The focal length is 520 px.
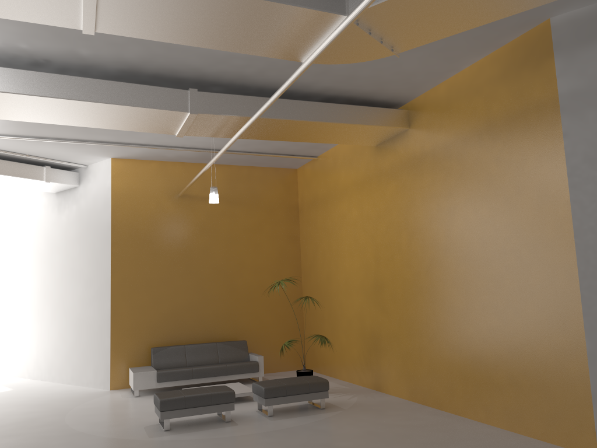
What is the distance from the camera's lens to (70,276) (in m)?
10.9

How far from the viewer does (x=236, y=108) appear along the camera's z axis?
6.81m

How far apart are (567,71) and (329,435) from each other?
4.83 meters

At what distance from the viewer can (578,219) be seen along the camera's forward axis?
5.23 m

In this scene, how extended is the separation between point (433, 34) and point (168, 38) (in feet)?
8.26

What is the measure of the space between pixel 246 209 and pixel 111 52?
572 cm

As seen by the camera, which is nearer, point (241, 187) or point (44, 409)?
point (44, 409)

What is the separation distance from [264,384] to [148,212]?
15.5 ft

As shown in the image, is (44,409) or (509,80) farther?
(44,409)

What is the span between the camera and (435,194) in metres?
7.30

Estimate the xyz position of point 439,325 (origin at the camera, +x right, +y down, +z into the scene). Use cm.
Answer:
(196, 140, 718)

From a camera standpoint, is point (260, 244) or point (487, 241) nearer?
point (487, 241)

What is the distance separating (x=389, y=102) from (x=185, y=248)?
5.22m

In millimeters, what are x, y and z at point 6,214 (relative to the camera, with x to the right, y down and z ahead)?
(-7291, -240, 12919)

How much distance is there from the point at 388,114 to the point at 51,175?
6.98 metres

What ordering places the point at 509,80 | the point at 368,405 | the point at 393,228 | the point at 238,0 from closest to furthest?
the point at 238,0 < the point at 509,80 < the point at 368,405 < the point at 393,228

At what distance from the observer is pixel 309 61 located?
468 centimetres

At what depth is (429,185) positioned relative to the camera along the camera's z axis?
741 centimetres

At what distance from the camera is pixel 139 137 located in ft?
29.8

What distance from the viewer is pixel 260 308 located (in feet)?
36.5

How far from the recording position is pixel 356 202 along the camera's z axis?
936 centimetres

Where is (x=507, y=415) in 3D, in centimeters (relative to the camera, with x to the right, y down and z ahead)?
(244, 223, 603)

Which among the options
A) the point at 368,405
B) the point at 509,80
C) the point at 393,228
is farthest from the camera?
the point at 393,228
